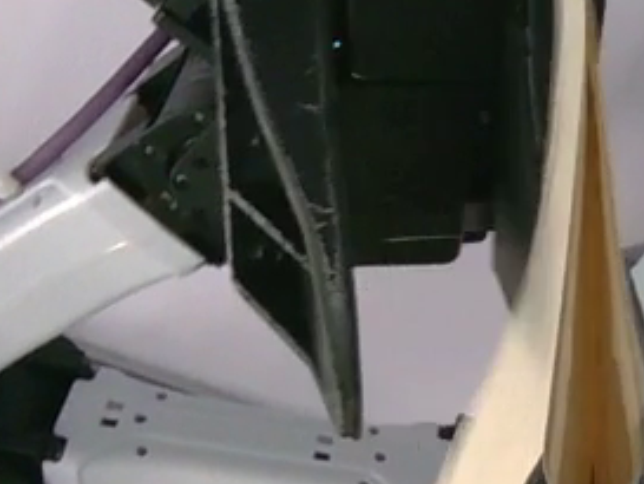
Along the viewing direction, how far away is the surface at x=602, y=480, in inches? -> 4.1 inches
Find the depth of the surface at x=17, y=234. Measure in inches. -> 16.6 inches
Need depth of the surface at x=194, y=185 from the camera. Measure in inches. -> 15.0 inches
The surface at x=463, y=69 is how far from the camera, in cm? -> 25.8 centimetres
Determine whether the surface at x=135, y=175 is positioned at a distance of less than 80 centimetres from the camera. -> yes
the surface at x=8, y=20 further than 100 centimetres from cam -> no
